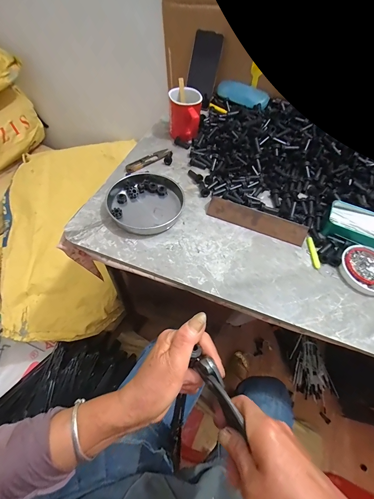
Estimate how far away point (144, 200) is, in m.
0.444
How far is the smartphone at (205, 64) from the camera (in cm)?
64.4
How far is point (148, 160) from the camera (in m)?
0.527
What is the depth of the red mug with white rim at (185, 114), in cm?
55.2
